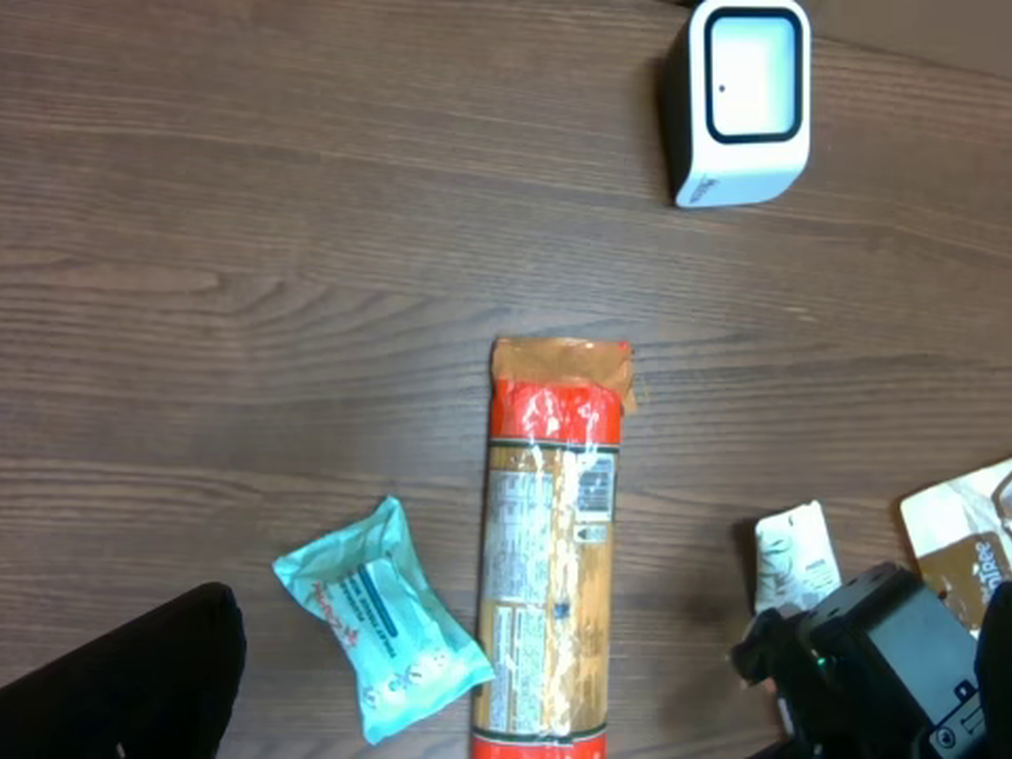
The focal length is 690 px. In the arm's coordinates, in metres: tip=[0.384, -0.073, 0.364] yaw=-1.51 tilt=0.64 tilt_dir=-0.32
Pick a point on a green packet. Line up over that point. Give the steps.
Green packet: pixel (353, 578)
Going straight down, the gripper lands at: (441, 501)
Offset right in the image ≈ -0.051 m
Offset up in the image ≈ -0.044 m
Image right, in the arm's axes = (cos(yaw), sin(yaw)) = (cos(-1.51), sin(-1.51)) = (0.061, -0.998)
Image up, in the arm's axes = (-sin(yaw), cos(yaw)) = (0.998, 0.061)
Move = offset right × image right + offset up × image up = -0.051 × (0.061, -0.998) + (-0.044) × (0.998, 0.061) = (-0.047, 0.048) m
Target = tip + move = (0.384, -0.073) + (-0.047, 0.048) = (0.337, -0.025) m
Distance to move = √((-0.047)² + 0.048²) = 0.067 m
Lined up before the move (within 0.02 m)? 0.067 ≥ 0.02, so no
